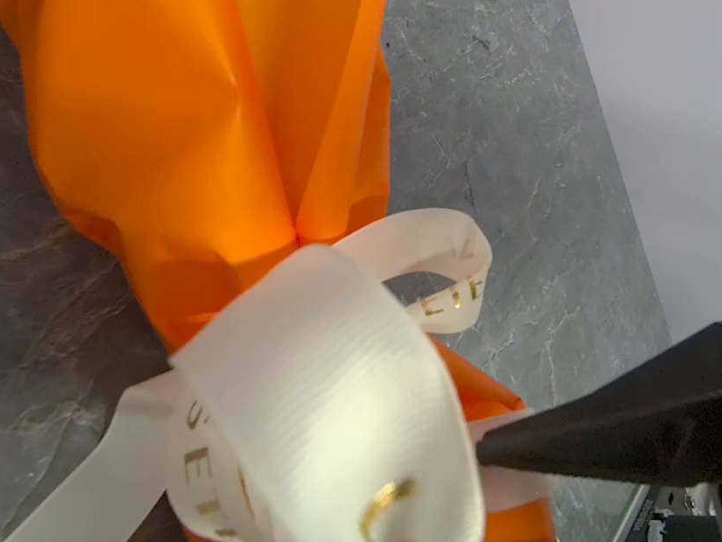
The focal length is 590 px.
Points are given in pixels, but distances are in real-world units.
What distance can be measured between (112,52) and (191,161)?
0.099ft

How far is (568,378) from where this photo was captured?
43.7 cm

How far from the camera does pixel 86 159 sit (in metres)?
0.154

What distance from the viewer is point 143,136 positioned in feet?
0.492

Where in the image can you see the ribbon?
(330, 398)

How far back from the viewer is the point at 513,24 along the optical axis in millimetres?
508

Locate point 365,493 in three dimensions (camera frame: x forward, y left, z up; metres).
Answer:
(0.080, -0.001, -0.026)

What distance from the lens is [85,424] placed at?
0.189 metres

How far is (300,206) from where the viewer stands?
0.562 feet

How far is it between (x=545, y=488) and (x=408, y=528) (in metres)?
0.122

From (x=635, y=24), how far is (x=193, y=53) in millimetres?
651

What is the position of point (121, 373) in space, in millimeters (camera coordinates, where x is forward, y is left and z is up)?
(199, 77, -30)

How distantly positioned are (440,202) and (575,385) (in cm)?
18.5

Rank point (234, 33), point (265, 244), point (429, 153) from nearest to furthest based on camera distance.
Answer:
point (234, 33)
point (265, 244)
point (429, 153)

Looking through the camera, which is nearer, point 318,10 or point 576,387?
point 318,10

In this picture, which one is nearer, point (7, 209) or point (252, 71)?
point (252, 71)

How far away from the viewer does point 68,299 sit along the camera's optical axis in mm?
190

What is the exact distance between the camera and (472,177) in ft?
1.286
